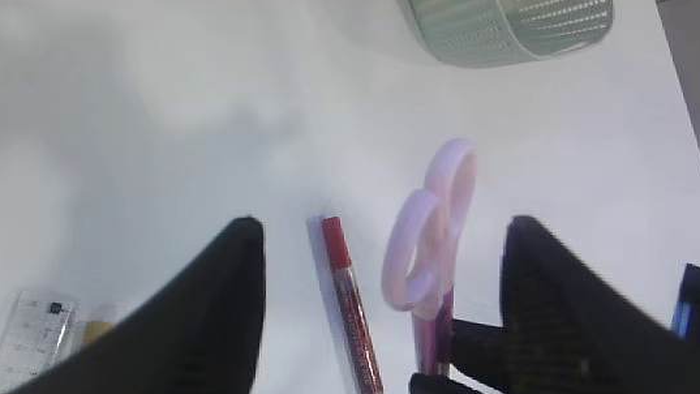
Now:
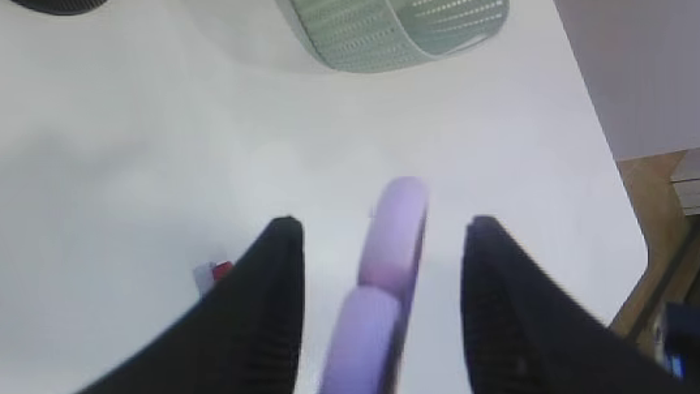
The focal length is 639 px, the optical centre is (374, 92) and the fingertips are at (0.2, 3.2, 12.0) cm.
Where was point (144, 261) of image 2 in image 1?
[267, 206]
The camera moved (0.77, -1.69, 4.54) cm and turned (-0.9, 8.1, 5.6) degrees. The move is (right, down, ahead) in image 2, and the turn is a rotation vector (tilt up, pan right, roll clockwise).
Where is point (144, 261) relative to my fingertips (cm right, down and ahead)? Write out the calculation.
Same point in image 1: (267, 206)
Lens distortion: small
With the camera's turn undone = (267, 206) rotated by (0.9, -8.1, -5.6) degrees = (184, 214)
Disparity in y = 214 − 261 = -47 px
Pixels from centre = 214 − 92 = 122 px
Depth = (focal length × move down − pixels from centre × move ahead) ÷ disparity = (639 × (-1.69) − 122 × 4.54) ÷ (-47) = (-1079.91 − 553.88) ÷ (-47) = -1633.79 ÷ (-47) = 34.8 cm
Right of the camera = (x − centre x) × depth ÷ focal length = (144 − 374) × 34.8 ÷ 639 = -12.5 cm
Down from the camera = (y − centre y) × depth ÷ focal length = (261 − 92) × 34.8 ÷ 639 = 9.2 cm
Offset = (right, down, depth) − fingertips = (-12.5, 9.2, 34.8) − (0.2, 3.2, 12.0) = (-12.7, 6.0, 22.8) cm
If I closed now, would that point be between the fingertips? no
